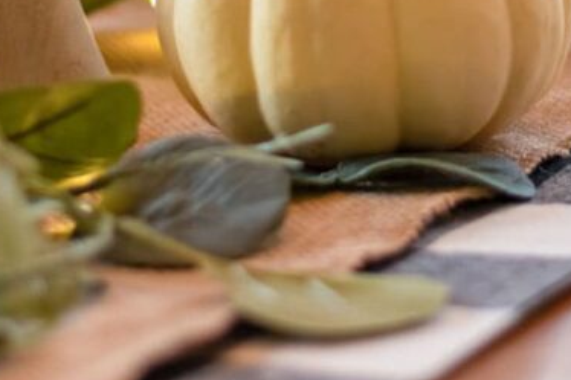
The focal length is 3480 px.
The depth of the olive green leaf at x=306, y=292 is 0.734m.
